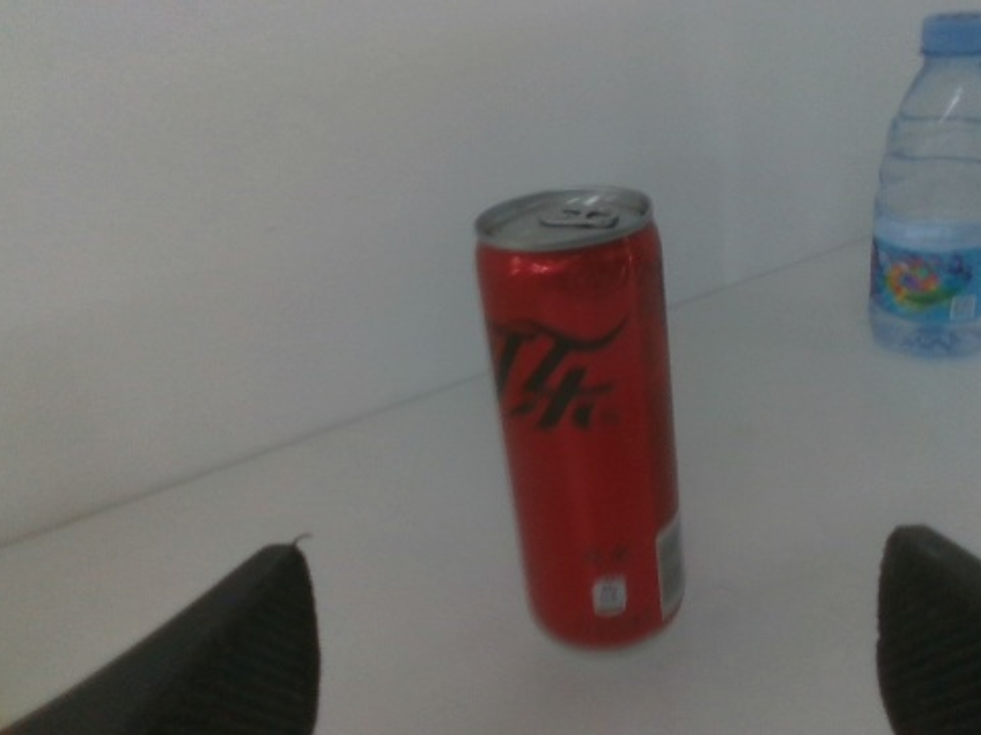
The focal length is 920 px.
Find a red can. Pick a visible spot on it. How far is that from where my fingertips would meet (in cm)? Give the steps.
Where the fingertips would meet: pixel (603, 594), depth ~ 11.9 cm
Red can: pixel (571, 266), depth ~ 23.7 cm
Ahead = object depth - fingertip depth = 23.7 - 11.9 = 11.8 cm
Right of the fingertips ~ -0.5 cm
Down from the fingertips ~ -5.6 cm
Straight-line distance = sqrt(ahead**2 + right**2 + down**2) = sqrt(11.8**2 + (-0.5)**2 + (-5.6)**2) = 13.1 cm
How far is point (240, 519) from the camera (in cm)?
40.6
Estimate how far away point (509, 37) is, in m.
0.441
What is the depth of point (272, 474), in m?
0.435
